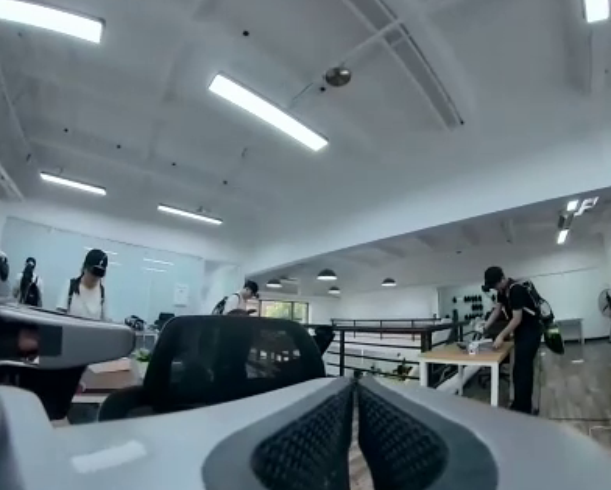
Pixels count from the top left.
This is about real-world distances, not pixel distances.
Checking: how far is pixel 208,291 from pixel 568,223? 7.95 m
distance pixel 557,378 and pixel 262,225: 6.69 m
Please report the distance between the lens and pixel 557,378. 2.02 m
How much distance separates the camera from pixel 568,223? 2.93 m
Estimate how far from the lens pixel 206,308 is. 5.21 m
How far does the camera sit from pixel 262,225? 5.84 m
